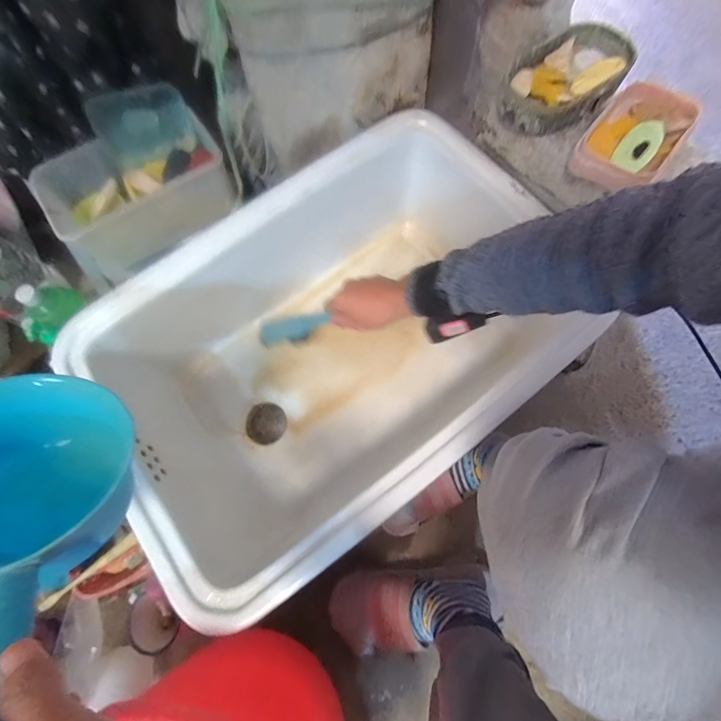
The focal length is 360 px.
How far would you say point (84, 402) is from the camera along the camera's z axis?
0.296 meters

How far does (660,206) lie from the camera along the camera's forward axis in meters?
0.216

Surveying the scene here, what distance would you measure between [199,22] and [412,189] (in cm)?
34.0

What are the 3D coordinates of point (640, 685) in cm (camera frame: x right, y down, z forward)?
(10.8, 12.6, 13.9)

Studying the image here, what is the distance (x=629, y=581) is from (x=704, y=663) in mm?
34

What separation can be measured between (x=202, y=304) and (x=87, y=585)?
0.437 m

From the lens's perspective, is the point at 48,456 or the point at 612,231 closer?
the point at 612,231

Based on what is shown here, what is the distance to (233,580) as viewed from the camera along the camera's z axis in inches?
18.93

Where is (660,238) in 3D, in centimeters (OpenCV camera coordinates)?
(18.4, -7.5, 21.9)

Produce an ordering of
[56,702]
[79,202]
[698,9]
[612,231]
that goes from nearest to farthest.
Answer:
1. [56,702]
2. [612,231]
3. [79,202]
4. [698,9]

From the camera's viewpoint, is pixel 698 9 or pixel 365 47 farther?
pixel 698 9

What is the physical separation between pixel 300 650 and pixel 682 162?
29.87 inches

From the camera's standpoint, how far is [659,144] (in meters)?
0.369

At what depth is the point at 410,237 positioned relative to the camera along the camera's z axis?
65.5 cm

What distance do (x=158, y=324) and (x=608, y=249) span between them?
1.662 ft

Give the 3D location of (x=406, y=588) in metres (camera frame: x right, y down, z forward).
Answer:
(0.065, 0.322, 0.507)

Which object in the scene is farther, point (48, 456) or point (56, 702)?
point (48, 456)

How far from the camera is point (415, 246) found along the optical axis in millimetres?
661

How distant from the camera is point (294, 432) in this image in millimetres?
566

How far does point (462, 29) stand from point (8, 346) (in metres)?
0.902

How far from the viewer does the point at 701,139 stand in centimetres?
77.9

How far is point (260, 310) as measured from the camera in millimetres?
597

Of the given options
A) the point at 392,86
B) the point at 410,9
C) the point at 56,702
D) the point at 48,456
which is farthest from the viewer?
the point at 392,86
